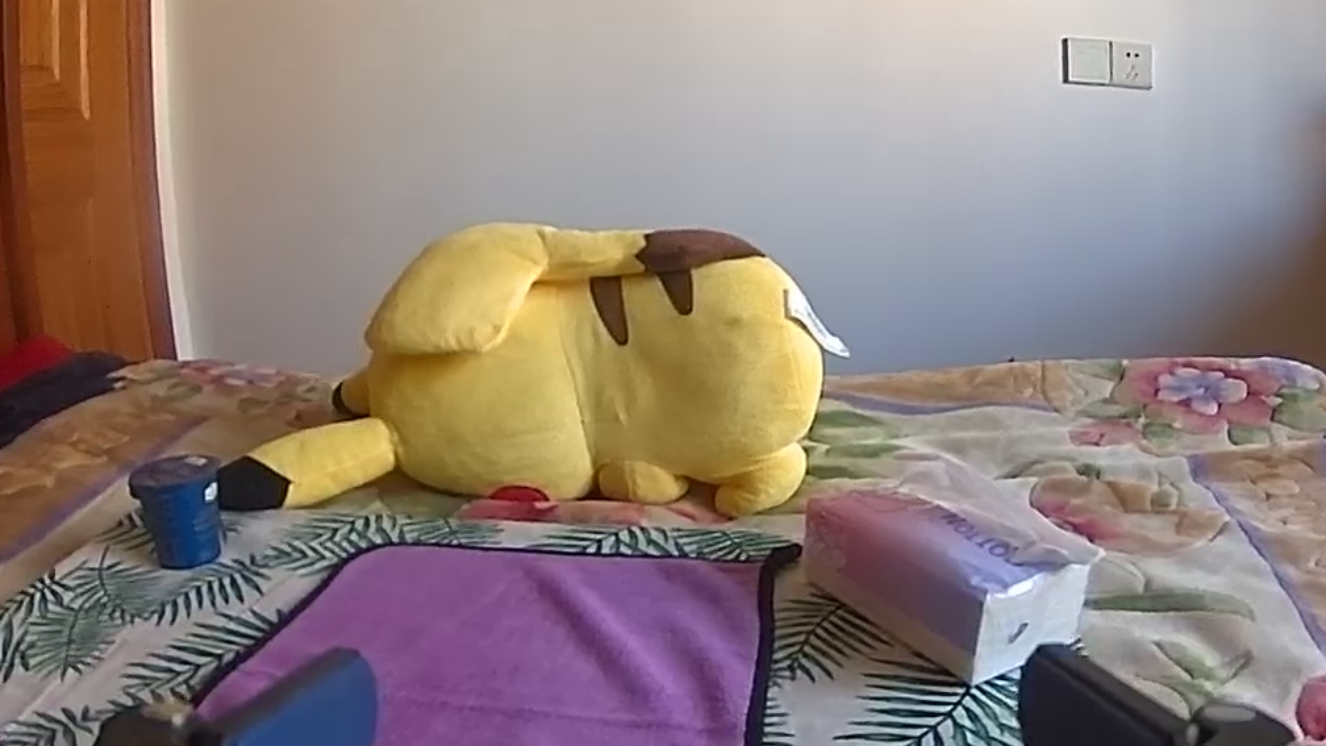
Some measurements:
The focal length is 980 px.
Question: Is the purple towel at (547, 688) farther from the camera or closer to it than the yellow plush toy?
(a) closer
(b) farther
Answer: (a)

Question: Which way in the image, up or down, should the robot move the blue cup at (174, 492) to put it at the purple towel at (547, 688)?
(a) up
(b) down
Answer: (b)

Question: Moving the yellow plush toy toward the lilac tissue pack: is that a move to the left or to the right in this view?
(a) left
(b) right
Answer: (b)

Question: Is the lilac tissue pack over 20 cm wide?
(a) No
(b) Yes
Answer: (a)

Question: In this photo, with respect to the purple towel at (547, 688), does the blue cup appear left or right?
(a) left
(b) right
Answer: (a)

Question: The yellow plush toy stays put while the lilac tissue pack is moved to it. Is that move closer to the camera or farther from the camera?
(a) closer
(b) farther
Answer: (b)

